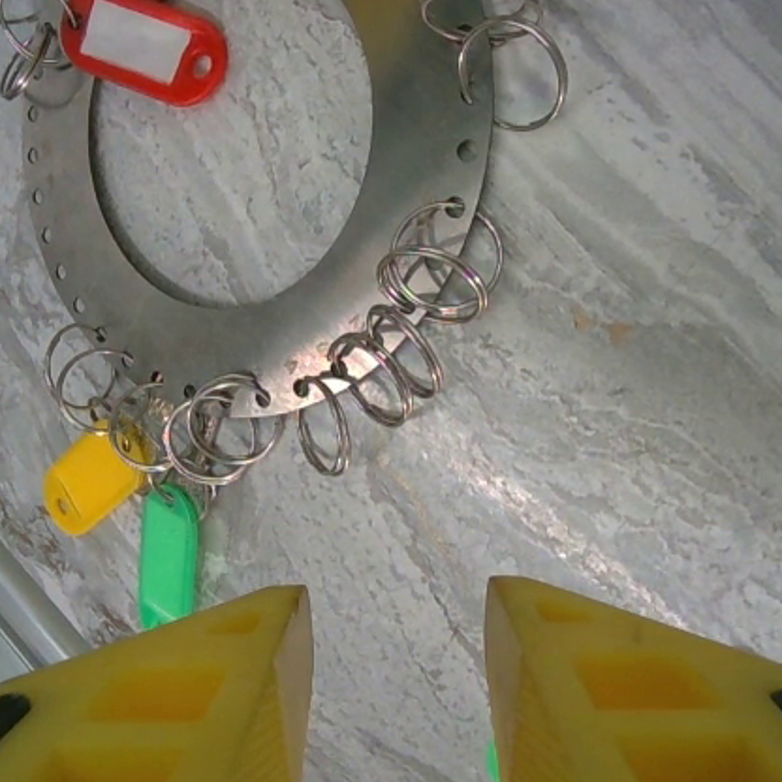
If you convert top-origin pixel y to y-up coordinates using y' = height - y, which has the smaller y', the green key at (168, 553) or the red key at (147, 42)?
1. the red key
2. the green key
2
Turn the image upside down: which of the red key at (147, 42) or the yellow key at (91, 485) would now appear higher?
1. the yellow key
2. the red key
1
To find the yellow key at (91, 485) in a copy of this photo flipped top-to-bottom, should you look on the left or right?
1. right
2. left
2
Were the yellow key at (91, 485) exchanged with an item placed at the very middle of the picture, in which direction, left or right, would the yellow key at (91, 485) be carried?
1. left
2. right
2
